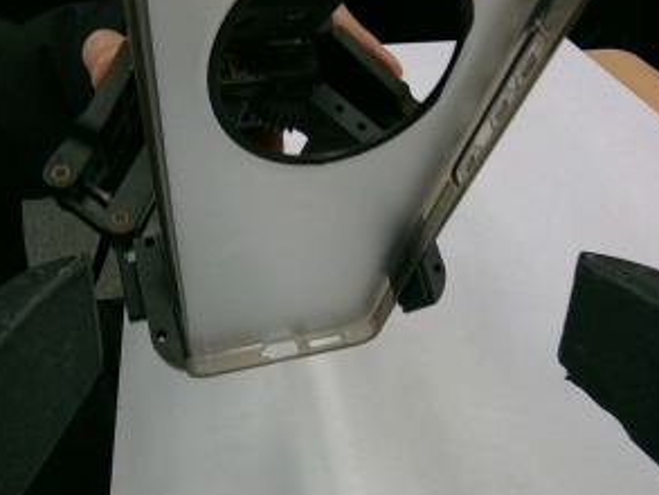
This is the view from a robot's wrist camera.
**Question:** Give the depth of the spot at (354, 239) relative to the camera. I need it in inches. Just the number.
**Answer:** 5.9

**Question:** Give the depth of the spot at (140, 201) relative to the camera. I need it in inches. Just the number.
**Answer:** 5.6

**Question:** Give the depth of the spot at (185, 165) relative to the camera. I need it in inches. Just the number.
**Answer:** 4.2

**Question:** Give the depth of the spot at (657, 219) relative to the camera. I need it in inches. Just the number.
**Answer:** 15.8

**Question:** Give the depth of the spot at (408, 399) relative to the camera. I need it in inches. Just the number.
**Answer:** 10.9

